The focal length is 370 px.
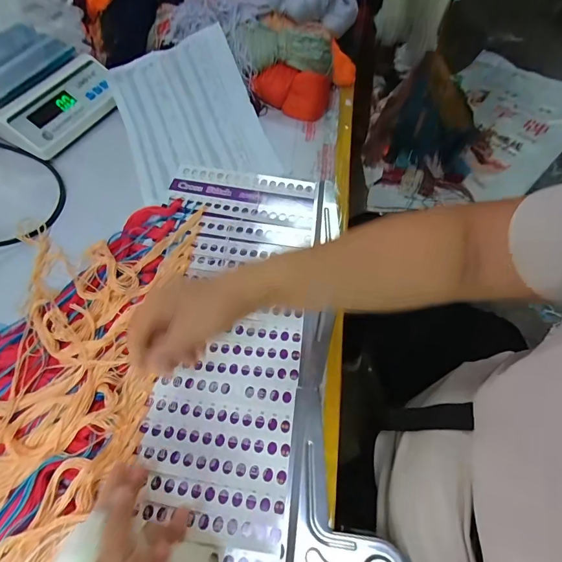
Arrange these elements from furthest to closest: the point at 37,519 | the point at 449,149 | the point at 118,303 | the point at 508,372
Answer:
the point at 449,149
the point at 118,303
the point at 37,519
the point at 508,372

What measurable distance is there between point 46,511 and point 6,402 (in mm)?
123

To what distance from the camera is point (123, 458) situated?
14.24 inches

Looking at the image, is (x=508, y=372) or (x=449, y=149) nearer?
(x=508, y=372)

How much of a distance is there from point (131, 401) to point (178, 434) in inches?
2.40

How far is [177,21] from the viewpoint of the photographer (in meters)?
0.621

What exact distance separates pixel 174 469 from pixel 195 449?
2.6 centimetres

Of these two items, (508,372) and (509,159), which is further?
(509,159)

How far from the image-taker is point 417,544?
1.009 ft

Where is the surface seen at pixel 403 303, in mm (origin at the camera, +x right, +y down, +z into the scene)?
(117, 21, 352)

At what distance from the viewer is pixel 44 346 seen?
41.0cm

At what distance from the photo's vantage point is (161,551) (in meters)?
0.267

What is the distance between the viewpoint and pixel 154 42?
627 mm

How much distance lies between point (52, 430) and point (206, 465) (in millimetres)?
158

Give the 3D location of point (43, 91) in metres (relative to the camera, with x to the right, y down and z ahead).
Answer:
(-0.375, -0.298, 0.578)

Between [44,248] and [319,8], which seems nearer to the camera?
[44,248]

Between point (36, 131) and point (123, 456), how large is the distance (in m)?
0.497

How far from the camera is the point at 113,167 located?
57.1cm

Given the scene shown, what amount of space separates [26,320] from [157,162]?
287 mm

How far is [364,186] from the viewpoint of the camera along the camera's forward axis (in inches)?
49.85

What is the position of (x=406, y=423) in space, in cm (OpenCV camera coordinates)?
(12.9, 14.6, 37.7)

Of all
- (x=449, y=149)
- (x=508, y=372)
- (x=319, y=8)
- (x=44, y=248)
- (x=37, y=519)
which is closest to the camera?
(x=508, y=372)

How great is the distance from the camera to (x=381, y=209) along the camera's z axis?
123.3 cm
